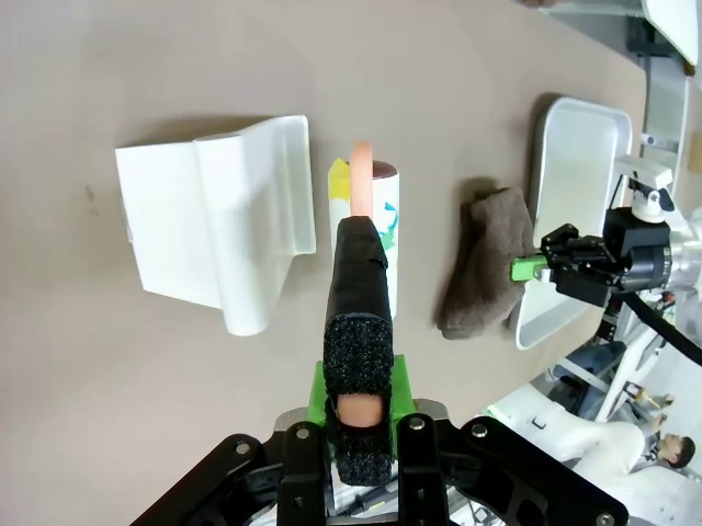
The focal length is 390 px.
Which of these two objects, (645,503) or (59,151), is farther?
(645,503)

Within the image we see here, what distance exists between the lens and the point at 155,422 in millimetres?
307

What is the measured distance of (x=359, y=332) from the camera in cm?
11.2

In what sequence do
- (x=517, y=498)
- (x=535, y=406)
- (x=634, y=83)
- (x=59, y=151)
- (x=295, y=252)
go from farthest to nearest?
(x=535, y=406)
(x=634, y=83)
(x=295, y=252)
(x=59, y=151)
(x=517, y=498)

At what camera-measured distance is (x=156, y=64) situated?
20.7 centimetres

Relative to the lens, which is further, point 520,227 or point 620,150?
point 620,150

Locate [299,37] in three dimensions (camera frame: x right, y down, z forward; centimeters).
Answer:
(-4.3, -18.2, 25.1)

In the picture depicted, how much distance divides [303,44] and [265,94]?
4.9cm

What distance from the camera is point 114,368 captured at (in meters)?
0.270

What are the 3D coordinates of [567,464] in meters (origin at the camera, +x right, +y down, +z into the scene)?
(0.459, 0.397, 0.727)

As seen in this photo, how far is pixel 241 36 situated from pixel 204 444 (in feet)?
1.167

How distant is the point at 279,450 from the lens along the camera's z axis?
0.344 feet

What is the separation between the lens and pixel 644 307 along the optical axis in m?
0.396

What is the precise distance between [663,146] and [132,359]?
7.101 feet

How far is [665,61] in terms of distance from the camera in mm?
2562

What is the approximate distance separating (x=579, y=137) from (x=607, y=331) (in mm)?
1731

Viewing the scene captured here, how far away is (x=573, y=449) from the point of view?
2.380 ft

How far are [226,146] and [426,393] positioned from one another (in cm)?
43.2

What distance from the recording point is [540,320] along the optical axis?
0.614m

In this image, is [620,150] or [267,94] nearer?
[267,94]

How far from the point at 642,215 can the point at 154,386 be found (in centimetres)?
50.3

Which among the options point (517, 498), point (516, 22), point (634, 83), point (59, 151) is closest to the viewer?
point (517, 498)

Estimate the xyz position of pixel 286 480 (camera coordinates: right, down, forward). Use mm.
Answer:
(-18, 49, 90)
